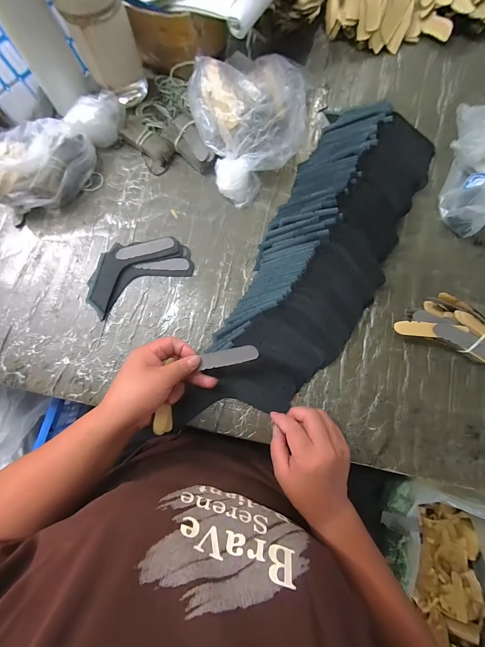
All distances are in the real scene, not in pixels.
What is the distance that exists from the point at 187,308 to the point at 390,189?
334mm

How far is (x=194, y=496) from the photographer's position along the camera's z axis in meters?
0.246

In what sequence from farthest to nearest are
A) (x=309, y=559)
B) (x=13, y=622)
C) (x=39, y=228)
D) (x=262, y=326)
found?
(x=39, y=228) → (x=262, y=326) → (x=309, y=559) → (x=13, y=622)

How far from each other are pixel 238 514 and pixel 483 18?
78.4 centimetres

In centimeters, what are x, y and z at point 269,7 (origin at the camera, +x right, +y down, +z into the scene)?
(3.9, -44.9, 39.5)

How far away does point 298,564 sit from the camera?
0.214 meters

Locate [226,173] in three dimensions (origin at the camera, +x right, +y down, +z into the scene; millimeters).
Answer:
(-24, -219, 397)

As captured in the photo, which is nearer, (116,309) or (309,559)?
(309,559)

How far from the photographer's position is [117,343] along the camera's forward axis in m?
0.374

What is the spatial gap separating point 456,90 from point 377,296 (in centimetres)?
37.7

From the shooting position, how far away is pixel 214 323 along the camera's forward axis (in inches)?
14.96

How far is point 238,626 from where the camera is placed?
168 millimetres

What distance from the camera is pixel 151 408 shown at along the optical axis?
0.937 feet

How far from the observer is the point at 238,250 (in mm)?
404

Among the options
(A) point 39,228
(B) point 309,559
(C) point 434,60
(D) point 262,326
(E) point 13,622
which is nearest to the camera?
(E) point 13,622

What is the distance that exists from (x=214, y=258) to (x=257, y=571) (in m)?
0.357

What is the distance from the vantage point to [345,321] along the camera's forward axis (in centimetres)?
36.3

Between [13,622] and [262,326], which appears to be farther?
[262,326]

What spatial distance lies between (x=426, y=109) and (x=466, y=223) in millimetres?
216

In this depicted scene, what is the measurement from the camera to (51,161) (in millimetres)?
378

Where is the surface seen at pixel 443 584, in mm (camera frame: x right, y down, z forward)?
(416, 541, 527)

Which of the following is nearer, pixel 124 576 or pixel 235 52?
pixel 124 576

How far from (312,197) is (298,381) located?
0.822ft
